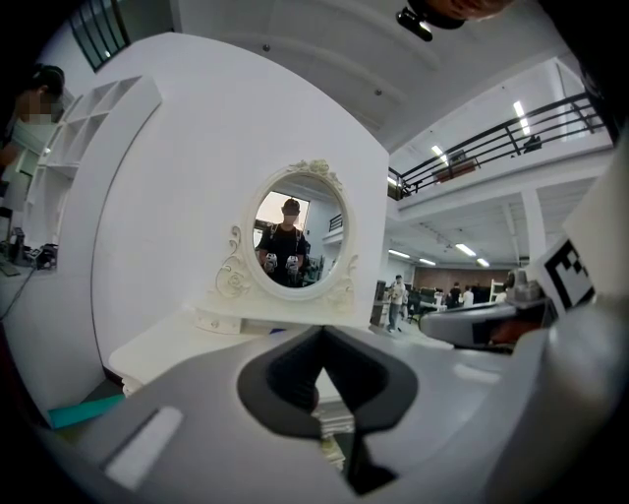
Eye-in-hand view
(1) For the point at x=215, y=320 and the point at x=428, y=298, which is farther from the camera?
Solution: the point at x=428, y=298
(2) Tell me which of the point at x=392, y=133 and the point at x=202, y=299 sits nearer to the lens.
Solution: the point at x=202, y=299
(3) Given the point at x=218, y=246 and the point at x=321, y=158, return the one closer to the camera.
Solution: the point at x=218, y=246
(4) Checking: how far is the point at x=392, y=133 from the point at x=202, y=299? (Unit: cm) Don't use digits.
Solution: four hundred ten centimetres
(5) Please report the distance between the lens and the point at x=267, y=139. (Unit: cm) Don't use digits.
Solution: sixty centimetres
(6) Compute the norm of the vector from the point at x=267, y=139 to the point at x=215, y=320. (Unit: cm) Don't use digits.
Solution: eighty-one centimetres
